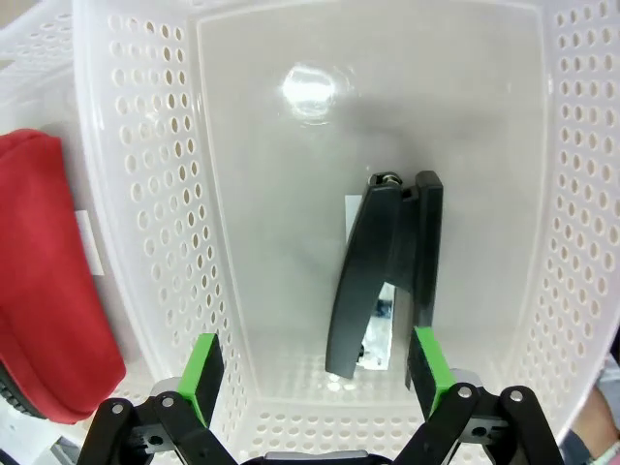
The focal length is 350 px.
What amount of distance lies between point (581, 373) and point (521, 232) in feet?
0.275

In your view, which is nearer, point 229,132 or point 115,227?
point 115,227

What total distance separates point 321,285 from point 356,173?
0.068 meters

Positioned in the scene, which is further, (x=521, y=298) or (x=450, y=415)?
(x=521, y=298)

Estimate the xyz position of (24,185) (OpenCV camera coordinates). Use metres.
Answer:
(-0.173, -0.032, 0.161)

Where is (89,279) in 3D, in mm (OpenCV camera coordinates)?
(-160, 29, 219)

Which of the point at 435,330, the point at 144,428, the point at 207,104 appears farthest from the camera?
the point at 435,330

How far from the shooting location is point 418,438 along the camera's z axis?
0.076 meters

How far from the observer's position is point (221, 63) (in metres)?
0.163

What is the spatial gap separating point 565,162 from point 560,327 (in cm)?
8.5

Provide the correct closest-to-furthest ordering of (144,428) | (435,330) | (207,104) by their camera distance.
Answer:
(144,428), (207,104), (435,330)

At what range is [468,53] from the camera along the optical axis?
14.2 cm

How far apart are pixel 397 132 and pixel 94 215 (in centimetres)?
19.7

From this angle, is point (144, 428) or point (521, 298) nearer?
point (144, 428)

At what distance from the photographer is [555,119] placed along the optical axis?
0.138m

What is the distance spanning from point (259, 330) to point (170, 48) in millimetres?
174

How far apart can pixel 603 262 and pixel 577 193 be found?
35 mm

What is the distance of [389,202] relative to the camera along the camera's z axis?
0.490 ft

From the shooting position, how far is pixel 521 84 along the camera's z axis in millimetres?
142

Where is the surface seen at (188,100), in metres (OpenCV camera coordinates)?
(-0.063, -0.072, 0.165)

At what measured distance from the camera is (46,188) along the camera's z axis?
178mm

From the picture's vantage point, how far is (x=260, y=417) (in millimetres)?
233

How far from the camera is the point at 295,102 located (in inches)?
6.52
